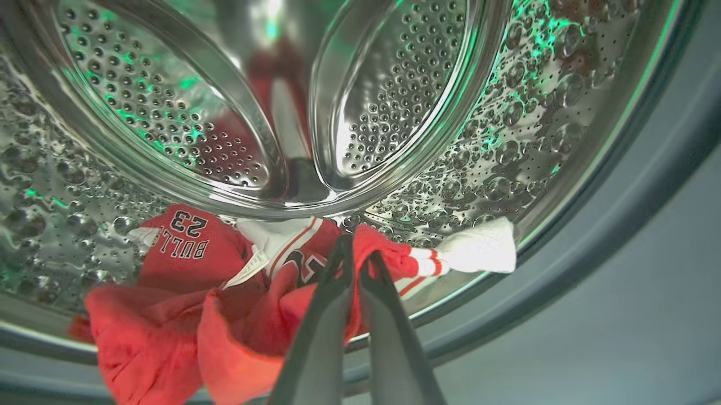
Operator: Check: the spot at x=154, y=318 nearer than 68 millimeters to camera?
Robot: no
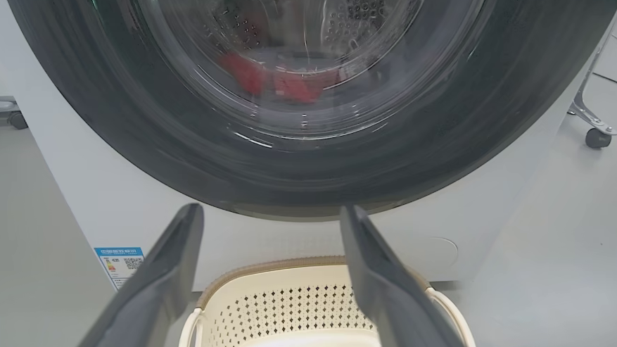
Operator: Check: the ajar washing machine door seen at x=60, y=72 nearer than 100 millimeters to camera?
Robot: no
